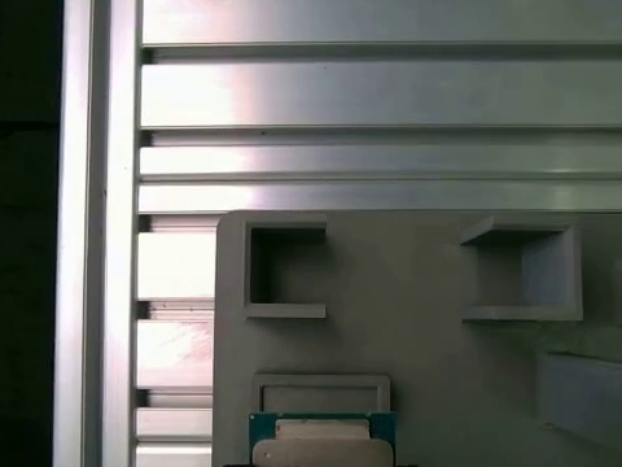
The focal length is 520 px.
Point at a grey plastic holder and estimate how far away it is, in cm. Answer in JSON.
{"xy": [529, 266], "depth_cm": 21.8}
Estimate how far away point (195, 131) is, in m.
0.241
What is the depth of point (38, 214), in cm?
108.1
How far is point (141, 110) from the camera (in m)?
0.241
